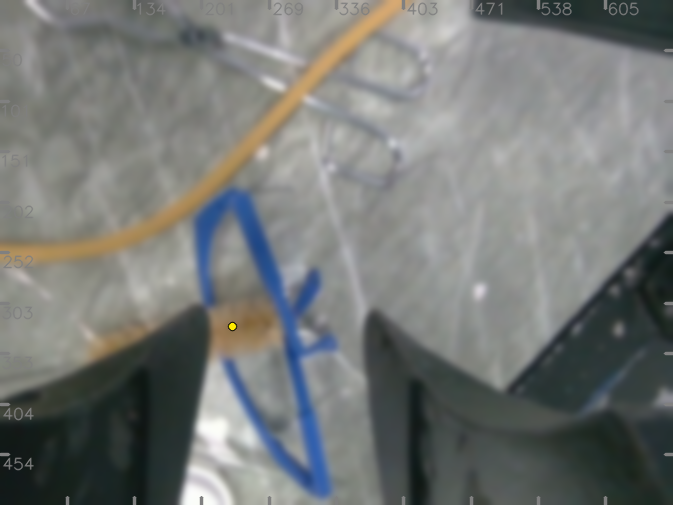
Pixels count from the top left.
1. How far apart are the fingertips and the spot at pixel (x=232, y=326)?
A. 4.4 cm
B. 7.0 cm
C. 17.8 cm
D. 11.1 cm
B
